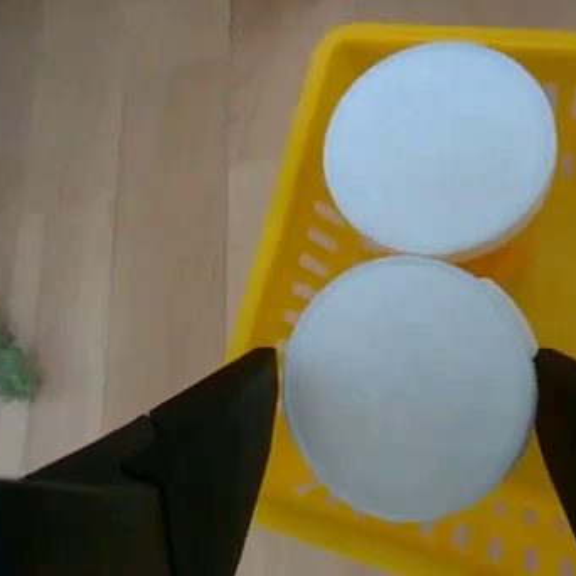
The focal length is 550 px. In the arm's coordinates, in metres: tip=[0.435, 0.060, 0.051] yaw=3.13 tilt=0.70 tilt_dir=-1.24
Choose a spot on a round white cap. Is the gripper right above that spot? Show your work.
Round white cap: at (410, 369)
Spot straight below the gripper: (407, 374)
Error right in the image ≈ 0.004 m
Error up in the image ≈ -0.002 m
Image right, in the arm's axes = (cos(yaw), sin(yaw)) = (cos(3.13), sin(3.13)) = (-1.000, 0.012)
Image up, in the arm's axes = (-sin(yaw), cos(yaw)) = (-0.012, -1.000)
Move = error right × image right + error up × image up = 0.004 × (-1.000, 0.012) + (-0.002) × (-0.012, -1.000) = (-0.004, 0.002) m
Target = tip + move = (0.435, 0.060) + (-0.004, 0.002) = (0.431, 0.062) m
Length of the move = √((-0.004)² + 0.002²) = 0.004 m
Lined up (within 0.02 m)? 0.004 < 0.02, so yes
